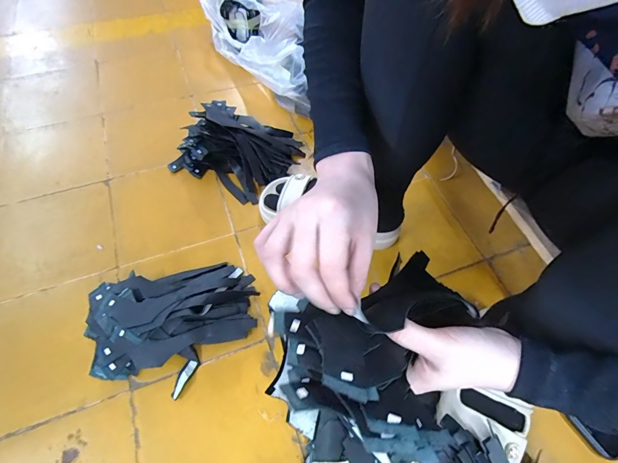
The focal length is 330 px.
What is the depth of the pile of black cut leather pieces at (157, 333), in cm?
48.3
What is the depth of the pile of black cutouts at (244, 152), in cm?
65.4
